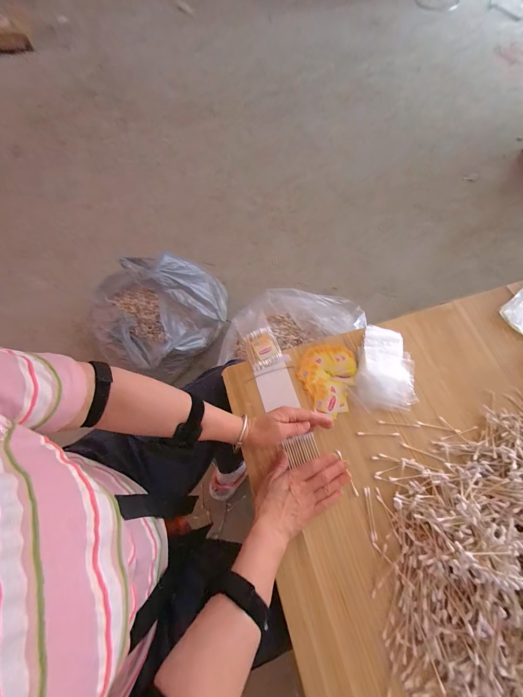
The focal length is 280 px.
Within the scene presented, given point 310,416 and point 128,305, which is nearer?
point 310,416

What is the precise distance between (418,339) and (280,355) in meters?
0.281

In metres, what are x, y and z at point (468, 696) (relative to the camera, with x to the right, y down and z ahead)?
(0.242, 0.406, 0.324)

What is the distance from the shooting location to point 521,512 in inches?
14.96

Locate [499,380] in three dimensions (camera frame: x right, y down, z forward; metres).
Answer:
(0.437, 0.059, 0.510)

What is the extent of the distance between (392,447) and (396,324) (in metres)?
0.245

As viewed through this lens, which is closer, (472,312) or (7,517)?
(7,517)

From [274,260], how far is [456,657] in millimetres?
1315

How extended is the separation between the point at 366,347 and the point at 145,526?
1.424 feet

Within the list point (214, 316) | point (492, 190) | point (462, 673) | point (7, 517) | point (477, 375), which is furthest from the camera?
point (492, 190)

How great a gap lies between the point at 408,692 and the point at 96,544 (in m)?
0.418

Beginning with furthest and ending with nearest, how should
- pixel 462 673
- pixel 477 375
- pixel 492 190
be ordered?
pixel 492 190, pixel 477 375, pixel 462 673

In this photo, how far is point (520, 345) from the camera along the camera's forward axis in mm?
526

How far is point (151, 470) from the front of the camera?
1.438 feet

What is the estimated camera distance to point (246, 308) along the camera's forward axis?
3.097 ft

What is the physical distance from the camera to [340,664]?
1.164ft

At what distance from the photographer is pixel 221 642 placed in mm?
269

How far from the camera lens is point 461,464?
43.0 cm

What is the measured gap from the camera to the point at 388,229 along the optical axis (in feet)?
4.461

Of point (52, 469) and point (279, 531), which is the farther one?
point (279, 531)

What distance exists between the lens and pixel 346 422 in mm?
473

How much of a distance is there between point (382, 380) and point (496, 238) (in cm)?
138.1

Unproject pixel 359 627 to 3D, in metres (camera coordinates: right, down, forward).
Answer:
(0.130, 0.368, 0.366)
